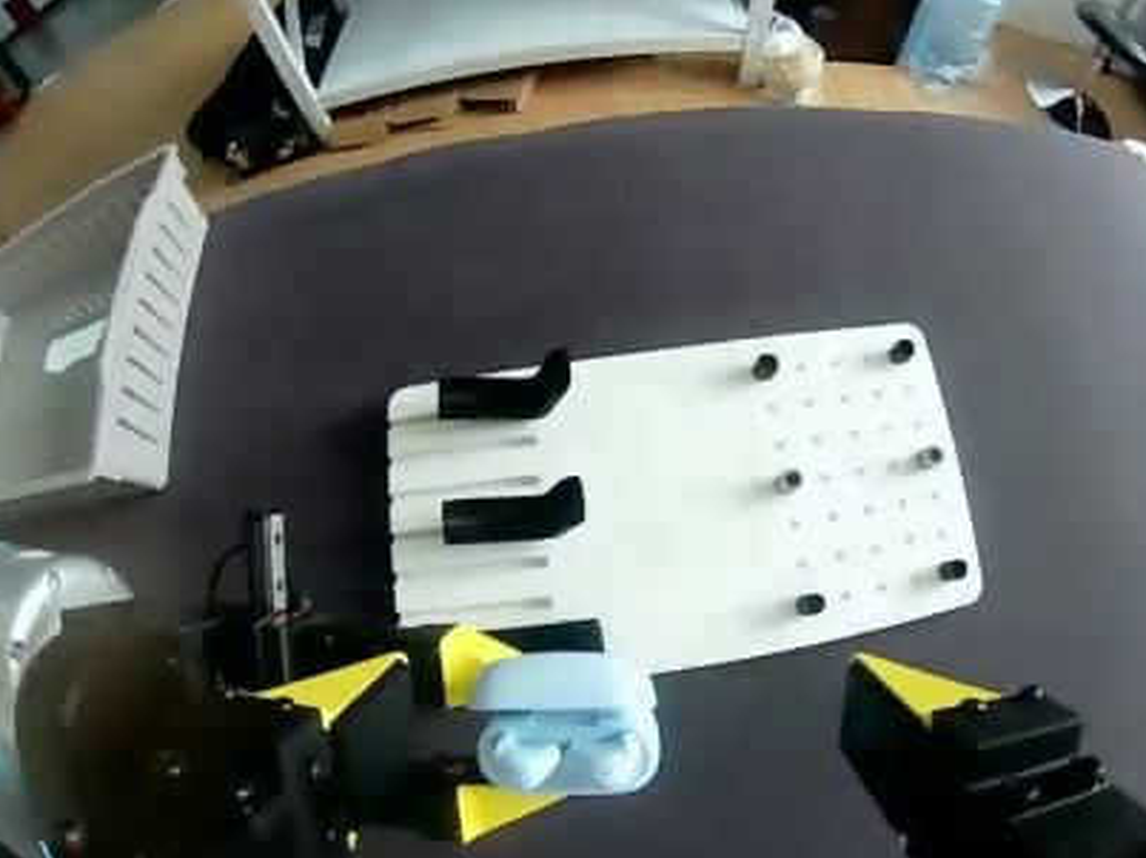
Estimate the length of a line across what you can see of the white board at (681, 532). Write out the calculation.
Physical size: about 15.8 cm
Edges: (658, 351), (699, 665)
Size in the image = sqrt((699 - 658)^2 + (665 - 351)^2) = 317 px
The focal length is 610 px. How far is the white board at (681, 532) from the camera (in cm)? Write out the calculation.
Depth = focal length * physical size / size in the image = 610 * 15.8 / 317 = 30.4 cm
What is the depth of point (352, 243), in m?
0.34
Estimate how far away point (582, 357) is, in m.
0.32
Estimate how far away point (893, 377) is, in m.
0.31
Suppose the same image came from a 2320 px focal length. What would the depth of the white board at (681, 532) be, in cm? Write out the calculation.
Depth = focal length * physical size / size in the image = 2320 * 15.8 / 317 = 115.6 cm
